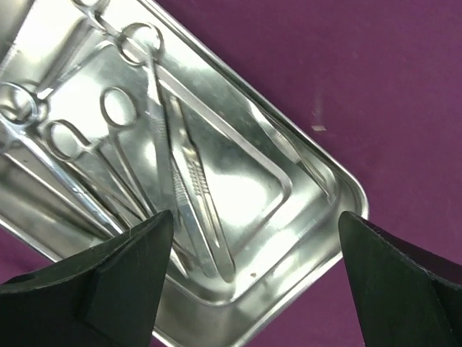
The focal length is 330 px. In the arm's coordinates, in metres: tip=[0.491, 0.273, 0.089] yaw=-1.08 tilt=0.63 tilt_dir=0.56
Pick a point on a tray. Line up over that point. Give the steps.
Tray: pixel (278, 216)
Spot straight below the gripper: (261, 178)
Error right in the picture ≈ 0.011 m
Error up in the picture ≈ -0.028 m
Picture right, in the arm's axes = (cos(yaw), sin(yaw)) = (cos(-1.08), sin(-1.08)) = (0.471, -0.882)
Picture up, in the arm's axes = (-sin(yaw), cos(yaw)) = (0.882, 0.471)
Move = error right × picture right + error up × picture up = 0.011 × (0.471, -0.882) + (-0.028) × (0.882, 0.471) = (-0.020, -0.023) m
Target = tip + move = (0.491, 0.273) + (-0.020, -0.023) = (0.471, 0.250) m
Length of the move = √((-0.020)² + (-0.023)²) = 0.030 m
Lined up before moving (within 0.02 m)? 0.030 ≥ 0.02, so no
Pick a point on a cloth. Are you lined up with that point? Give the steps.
Cloth: pixel (397, 62)
Spot straight below the gripper: (261, 178)
Error right in the picture ≈ 0.080 m
Error up in the picture ≈ 0.073 m
Picture right, in the arm's axes = (cos(yaw), sin(yaw)) = (cos(-1.08), sin(-1.08)) = (0.471, -0.882)
Picture up, in the arm's axes = (-sin(yaw), cos(yaw)) = (0.882, 0.471)
Move = error right × picture right + error up × picture up = 0.080 × (0.471, -0.882) + 0.073 × (0.882, 0.471) = (0.102, -0.036) m
Target = tip + move = (0.491, 0.273) + (0.102, -0.036) = (0.593, 0.237) m
Length of the move = √(0.102² + (-0.036)²) = 0.108 m
Lined up (within 0.02 m)? 0.108 ≥ 0.02, so no
